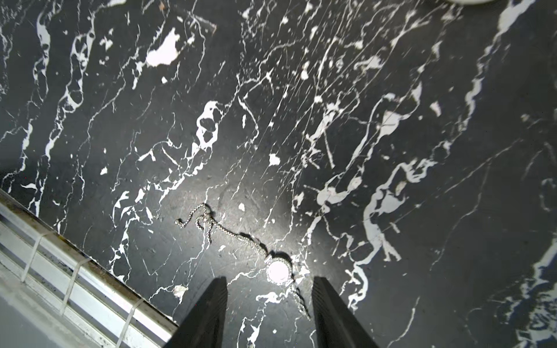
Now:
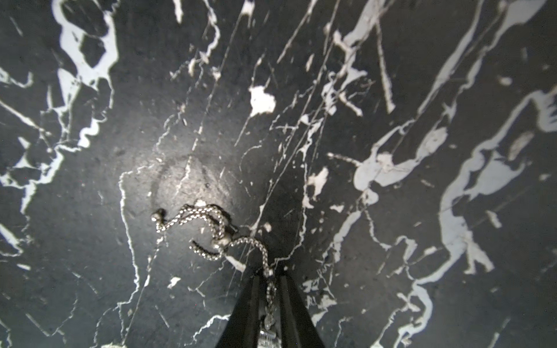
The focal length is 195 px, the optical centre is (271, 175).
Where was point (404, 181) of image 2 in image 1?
[342, 202]
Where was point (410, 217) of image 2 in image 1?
[348, 222]
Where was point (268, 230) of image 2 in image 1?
[273, 222]
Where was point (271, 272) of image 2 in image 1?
[273, 248]
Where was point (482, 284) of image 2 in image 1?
[396, 269]
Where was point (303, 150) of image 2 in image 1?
[292, 182]
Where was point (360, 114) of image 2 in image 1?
[318, 168]
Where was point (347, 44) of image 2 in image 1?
[312, 139]
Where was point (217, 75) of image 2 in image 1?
[256, 148]
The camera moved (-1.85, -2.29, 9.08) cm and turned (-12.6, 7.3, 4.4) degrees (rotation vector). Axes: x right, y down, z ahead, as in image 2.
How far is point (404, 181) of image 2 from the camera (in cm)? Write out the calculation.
Match in image 1: (342, 202)
Lens distortion: small
Corrected for the turn = (342, 202) rotated by (12.6, -7.3, -4.4) degrees = (315, 154)
Disparity in x = 315 - 404 = -89 px
Pixels from centre = 315 - 271 = 44 px
Depth = (focal length * move right - pixels from centre * move ahead) / disparity = (195 * (-1.85) - 44 * 9.08) / (-89) = (-360.75 - 399.52) / (-89) = -760.27 / (-89) = 8.5 cm
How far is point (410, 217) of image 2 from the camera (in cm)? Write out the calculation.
Match in image 1: (348, 222)
Lens distortion: small
Corrected for the turn = (348, 222) rotated by (12.6, -7.3, -4.4) degrees = (321, 173)
Disparity in x = 321 - 410 = -89 px
Pixels from centre = 321 - 271 = 50 px
Depth = (focal length * move right - pixels from centre * move ahead) / disparity = (195 * (-1.85) - 50 * 9.08) / (-89) = (-360.75 - 454) / (-89) = -814.75 / (-89) = 9.2 cm
